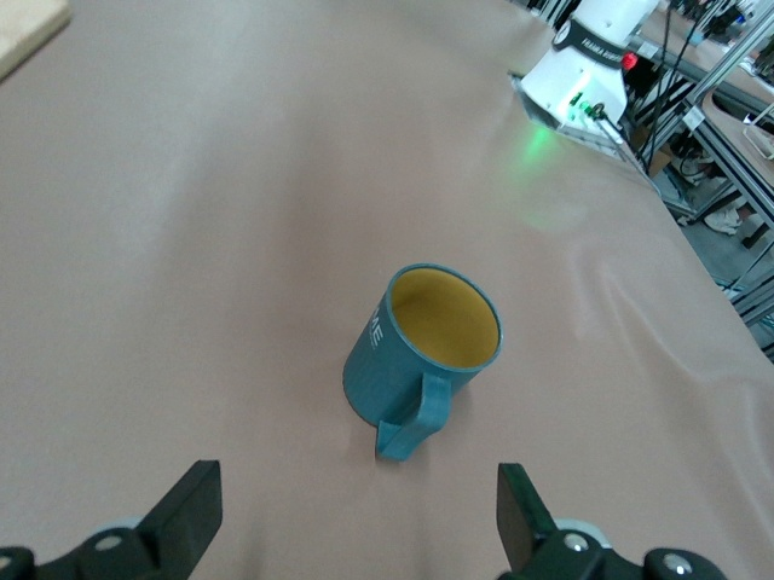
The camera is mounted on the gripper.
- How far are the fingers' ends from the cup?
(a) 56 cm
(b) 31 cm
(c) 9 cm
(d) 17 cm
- d
